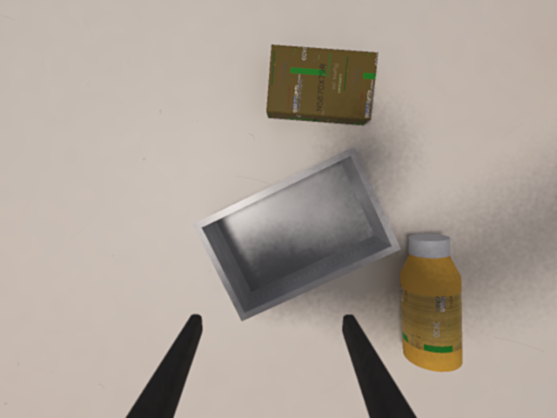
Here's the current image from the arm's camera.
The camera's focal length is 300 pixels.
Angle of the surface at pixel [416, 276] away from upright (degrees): 34
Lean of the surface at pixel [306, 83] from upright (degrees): 90
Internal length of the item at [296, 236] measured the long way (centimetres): 11.9
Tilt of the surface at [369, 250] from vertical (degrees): 0
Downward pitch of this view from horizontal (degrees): 85
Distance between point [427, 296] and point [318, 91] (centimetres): 17.5
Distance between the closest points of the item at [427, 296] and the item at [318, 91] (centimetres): 9.9
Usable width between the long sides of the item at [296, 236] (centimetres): 7.1
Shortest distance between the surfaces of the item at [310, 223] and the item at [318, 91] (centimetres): 2.4
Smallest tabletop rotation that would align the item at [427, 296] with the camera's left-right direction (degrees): 86
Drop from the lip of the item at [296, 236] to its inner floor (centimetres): 4.3
